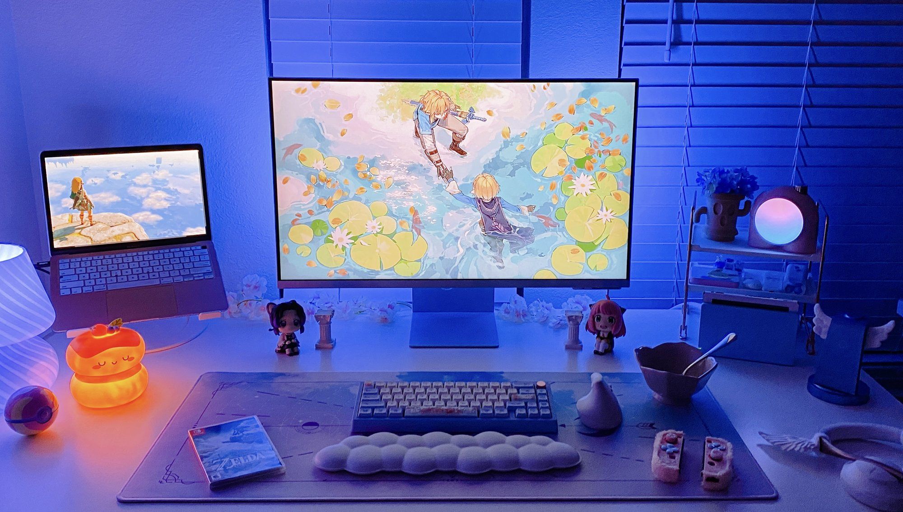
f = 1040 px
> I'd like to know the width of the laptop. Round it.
0.3 m
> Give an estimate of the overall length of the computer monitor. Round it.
Looks like 0.6 m.
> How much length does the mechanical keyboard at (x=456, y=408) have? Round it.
Maybe 0.3 m.
